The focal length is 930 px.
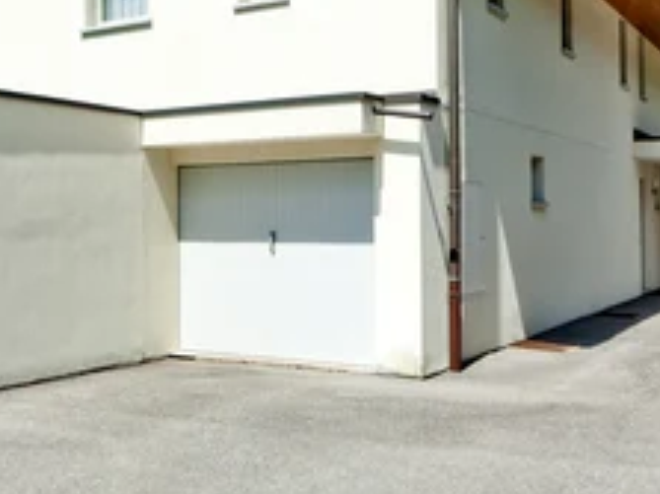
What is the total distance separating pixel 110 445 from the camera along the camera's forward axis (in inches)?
274

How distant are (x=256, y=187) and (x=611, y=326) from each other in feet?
22.0

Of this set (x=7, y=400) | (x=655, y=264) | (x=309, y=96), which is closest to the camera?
(x=7, y=400)

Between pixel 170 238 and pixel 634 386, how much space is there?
5.33 metres

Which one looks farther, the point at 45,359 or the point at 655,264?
the point at 655,264

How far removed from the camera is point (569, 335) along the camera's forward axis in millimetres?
13832

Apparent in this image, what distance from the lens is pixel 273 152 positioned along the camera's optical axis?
1084 cm

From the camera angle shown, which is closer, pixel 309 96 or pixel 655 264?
pixel 309 96

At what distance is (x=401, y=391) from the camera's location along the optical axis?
369 inches

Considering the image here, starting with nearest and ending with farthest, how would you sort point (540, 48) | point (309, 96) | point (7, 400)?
point (7, 400)
point (309, 96)
point (540, 48)

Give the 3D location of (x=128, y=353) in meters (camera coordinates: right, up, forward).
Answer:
(-2.37, -1.24, 10.80)

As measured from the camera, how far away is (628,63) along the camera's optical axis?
20.2 metres

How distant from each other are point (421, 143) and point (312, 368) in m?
2.82

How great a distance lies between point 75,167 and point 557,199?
7.76 m

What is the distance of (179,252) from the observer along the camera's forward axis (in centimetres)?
1152

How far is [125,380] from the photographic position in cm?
978

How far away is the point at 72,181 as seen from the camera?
32.4ft

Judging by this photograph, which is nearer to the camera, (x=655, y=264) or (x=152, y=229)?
(x=152, y=229)

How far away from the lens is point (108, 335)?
1046 centimetres

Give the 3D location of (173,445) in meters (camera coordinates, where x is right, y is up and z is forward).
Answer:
(-1.19, -1.47, 7.01)

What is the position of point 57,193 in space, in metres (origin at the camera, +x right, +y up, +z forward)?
(-2.93, 0.57, 9.67)

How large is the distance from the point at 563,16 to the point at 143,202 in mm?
7699

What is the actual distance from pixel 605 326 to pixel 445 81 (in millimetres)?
6366
